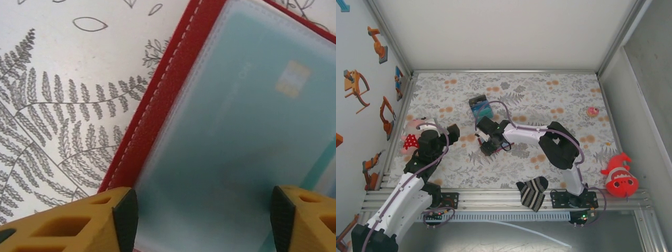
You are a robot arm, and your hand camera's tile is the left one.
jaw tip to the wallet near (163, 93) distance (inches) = 1.6
